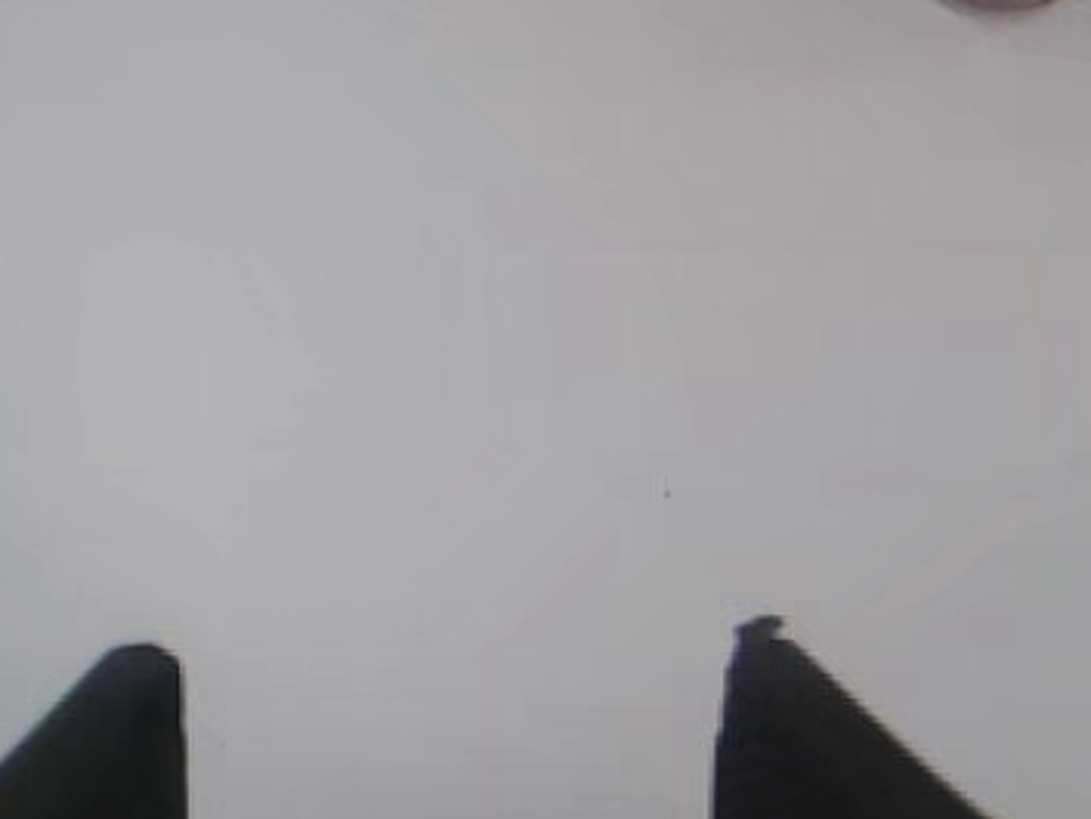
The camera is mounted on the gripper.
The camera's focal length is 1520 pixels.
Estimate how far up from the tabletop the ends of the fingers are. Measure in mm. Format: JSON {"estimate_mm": 253}
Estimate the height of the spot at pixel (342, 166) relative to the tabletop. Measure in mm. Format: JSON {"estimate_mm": 0}
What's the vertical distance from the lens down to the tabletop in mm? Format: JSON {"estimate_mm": 377}
